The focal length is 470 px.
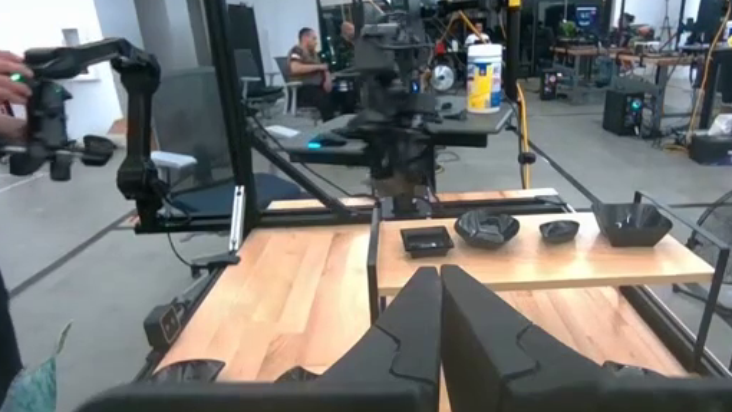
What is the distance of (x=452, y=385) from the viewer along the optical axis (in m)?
0.09

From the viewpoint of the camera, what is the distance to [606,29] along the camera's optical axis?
197.53 inches

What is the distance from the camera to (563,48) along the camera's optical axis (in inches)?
206.23

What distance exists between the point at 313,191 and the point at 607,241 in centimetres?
66.2

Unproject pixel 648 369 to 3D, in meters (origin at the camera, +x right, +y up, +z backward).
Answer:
(0.362, -0.210, -0.569)

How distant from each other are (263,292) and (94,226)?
314.9 cm

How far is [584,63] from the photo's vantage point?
5472 millimetres

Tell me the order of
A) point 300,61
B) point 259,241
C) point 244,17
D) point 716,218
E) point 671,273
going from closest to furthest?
point 671,273 → point 259,241 → point 716,218 → point 300,61 → point 244,17

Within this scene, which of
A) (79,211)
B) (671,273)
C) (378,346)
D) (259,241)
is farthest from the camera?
(79,211)

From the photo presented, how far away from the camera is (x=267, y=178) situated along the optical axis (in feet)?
3.96

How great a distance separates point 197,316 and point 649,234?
677 millimetres

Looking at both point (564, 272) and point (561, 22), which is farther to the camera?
point (561, 22)

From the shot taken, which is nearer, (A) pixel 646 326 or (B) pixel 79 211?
(A) pixel 646 326

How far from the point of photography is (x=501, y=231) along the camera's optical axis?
591mm

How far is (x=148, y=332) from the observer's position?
695 mm

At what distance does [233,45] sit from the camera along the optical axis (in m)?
0.97

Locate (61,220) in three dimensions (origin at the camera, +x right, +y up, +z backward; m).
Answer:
(-2.272, -0.108, -3.619)

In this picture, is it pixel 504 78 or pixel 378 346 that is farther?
pixel 504 78

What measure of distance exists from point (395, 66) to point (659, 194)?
122.62 inches

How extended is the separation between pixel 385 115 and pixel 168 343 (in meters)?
0.49

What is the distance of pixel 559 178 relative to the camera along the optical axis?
3.62m

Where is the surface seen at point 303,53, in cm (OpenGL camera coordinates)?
(-61.0, 151.1, -467.5)

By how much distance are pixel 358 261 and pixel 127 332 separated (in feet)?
5.85
